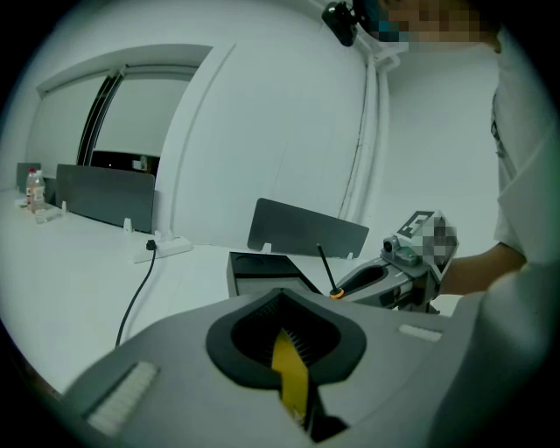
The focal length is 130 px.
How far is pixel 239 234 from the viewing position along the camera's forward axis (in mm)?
666

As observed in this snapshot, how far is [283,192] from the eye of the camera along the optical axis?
2.284 ft

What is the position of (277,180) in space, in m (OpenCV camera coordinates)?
(-0.014, -0.226, 0.672)

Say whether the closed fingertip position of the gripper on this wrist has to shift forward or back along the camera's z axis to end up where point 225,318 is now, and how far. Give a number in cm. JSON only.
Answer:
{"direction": "back", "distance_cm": 5.4}

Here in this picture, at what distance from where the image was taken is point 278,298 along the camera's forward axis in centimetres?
9.2

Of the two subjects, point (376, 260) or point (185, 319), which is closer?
point (185, 319)

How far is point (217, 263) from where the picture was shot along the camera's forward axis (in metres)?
0.43

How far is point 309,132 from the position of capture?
26.05 inches

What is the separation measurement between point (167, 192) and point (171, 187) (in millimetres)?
29

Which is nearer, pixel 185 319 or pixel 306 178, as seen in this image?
pixel 185 319

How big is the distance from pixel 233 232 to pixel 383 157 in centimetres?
117.8

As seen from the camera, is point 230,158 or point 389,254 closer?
point 389,254

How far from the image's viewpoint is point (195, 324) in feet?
0.16

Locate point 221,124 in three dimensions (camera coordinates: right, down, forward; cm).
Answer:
(-27.7, -46.9, 50.7)

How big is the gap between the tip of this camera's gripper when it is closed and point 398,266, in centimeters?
16.1

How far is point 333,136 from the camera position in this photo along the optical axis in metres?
0.72

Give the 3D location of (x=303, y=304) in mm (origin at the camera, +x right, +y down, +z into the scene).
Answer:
(14, 50, 74)

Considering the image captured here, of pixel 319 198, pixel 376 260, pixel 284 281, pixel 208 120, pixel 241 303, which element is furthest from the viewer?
pixel 319 198

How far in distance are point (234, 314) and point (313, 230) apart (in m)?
0.65

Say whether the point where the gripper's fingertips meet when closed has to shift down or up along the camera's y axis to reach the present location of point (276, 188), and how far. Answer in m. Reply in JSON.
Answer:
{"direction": "up", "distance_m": 0.239}

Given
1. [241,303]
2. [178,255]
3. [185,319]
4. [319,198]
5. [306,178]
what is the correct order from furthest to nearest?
1. [319,198]
2. [306,178]
3. [178,255]
4. [241,303]
5. [185,319]

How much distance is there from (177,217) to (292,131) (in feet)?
2.42

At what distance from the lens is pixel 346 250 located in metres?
0.81

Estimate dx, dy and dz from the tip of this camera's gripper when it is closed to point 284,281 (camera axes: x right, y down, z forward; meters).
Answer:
(0.004, 0.104, 0.233)

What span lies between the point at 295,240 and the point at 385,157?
95.2cm

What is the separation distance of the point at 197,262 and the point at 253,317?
429 mm

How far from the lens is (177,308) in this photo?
0.21 metres
